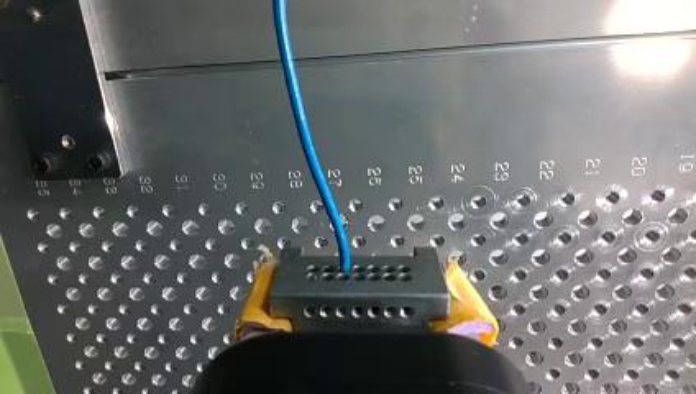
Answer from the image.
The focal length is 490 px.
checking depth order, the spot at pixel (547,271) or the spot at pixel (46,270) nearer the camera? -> spot at pixel (547,271)
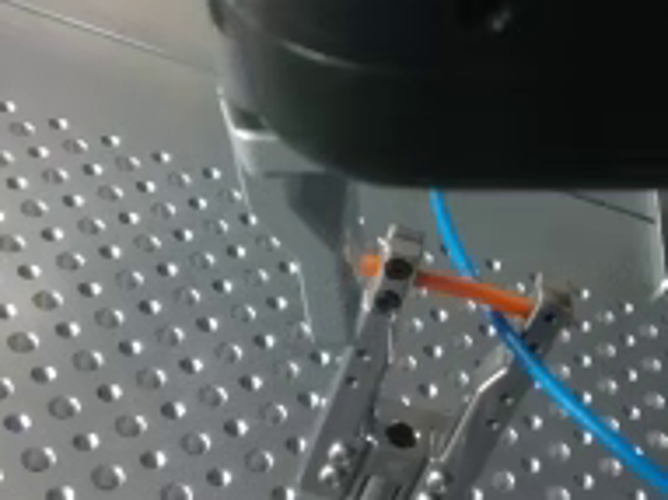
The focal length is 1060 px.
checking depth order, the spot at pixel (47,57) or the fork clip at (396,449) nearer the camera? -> fork clip at (396,449)
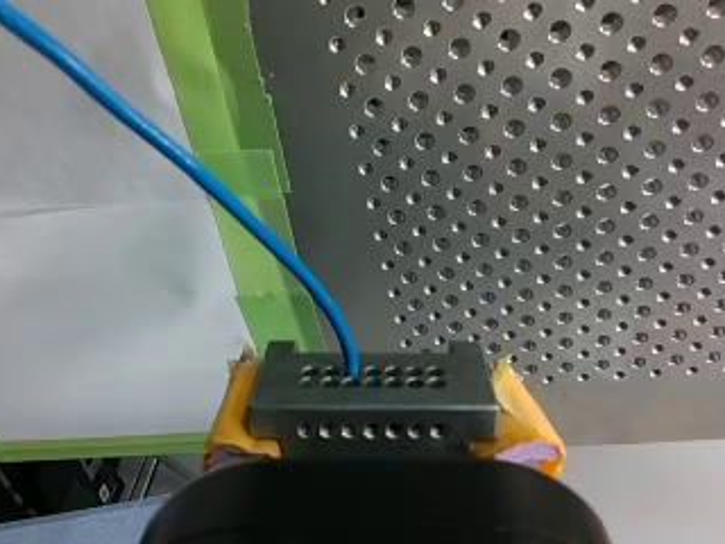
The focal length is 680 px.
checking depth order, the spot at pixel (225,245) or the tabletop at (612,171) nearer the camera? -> tabletop at (612,171)
